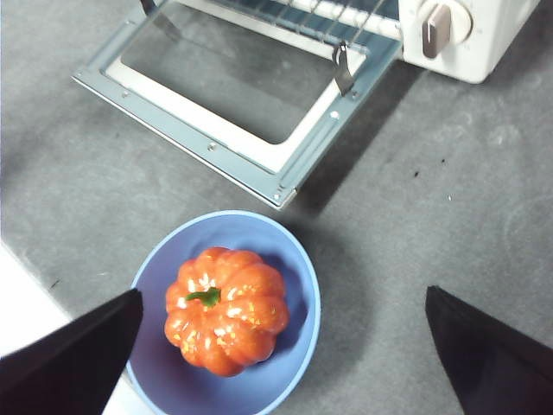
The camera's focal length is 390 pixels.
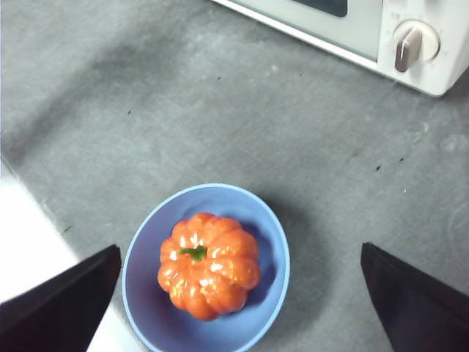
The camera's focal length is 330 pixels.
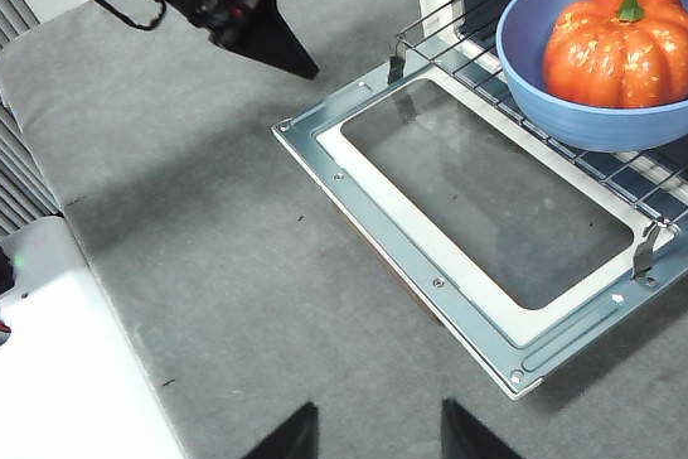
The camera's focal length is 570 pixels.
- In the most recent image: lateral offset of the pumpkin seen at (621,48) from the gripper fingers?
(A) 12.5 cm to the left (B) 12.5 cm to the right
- B
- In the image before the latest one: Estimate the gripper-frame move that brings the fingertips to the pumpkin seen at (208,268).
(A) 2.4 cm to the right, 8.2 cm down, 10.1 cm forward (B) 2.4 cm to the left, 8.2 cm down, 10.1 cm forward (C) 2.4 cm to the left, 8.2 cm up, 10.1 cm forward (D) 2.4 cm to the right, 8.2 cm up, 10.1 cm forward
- B
